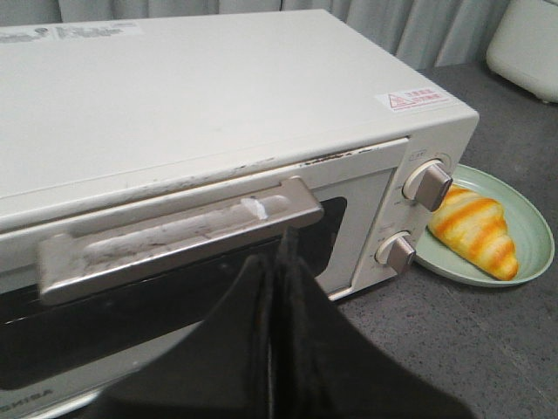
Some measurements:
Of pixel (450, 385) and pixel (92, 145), pixel (450, 385) is lower.
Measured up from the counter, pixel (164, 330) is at 9.1 centimeters.
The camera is 33.8 centimeters above the counter.
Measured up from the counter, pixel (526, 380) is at 0.0 centimeters.
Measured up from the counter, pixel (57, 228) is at 19.3 centimeters.
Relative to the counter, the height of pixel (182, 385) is 27.9 centimeters.
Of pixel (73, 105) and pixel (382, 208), pixel (382, 208) is lower.
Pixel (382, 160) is 18.3 centimeters above the counter.
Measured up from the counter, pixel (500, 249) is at 3.3 centimeters.
